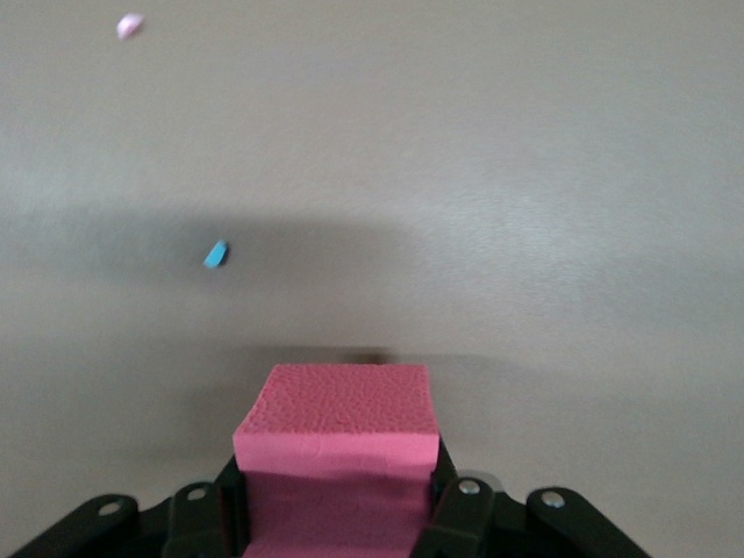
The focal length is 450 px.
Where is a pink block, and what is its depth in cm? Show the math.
Pixel: (337, 441)
Edges: (237, 461), (435, 461)
Span in pixels = 435 - 237 = 198 px
Physical span ≈ 5.5 cm
Distance from the camera = focal length * physical span / span in pixels = 450 * 5.5 / 198 = 12.5 cm
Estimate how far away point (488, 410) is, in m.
0.21
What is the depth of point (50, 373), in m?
0.22
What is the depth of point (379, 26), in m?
0.20
